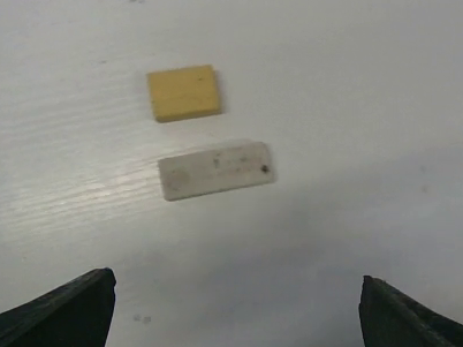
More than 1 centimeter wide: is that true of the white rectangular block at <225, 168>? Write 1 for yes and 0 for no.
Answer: 1
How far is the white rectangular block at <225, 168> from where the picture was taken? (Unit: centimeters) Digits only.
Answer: 22.2
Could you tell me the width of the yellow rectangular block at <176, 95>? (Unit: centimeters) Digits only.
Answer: 3.2
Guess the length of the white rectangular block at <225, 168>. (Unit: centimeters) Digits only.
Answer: 5.4
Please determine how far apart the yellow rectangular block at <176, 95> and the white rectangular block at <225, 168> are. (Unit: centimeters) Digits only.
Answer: 4.2
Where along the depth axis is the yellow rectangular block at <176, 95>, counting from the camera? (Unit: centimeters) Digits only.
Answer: 21.7
